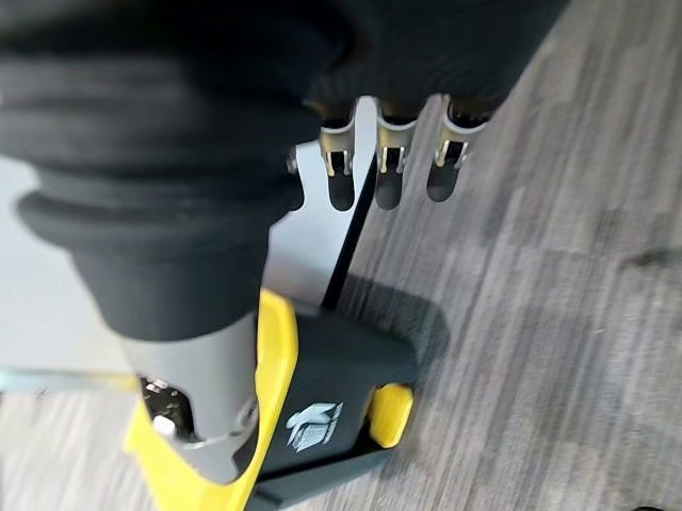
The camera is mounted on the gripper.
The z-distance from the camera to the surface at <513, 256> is 61.5 centimeters.
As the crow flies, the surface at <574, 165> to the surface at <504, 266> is 21.1 centimeters.
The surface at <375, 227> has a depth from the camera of 83.0 centimeters.
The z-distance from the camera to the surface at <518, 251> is 61.1 centimeters.
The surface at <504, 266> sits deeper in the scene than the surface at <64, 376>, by 13.6 centimeters.
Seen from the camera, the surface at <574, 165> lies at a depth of 58.8 centimeters.
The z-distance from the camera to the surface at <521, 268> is 60.1 centimeters.
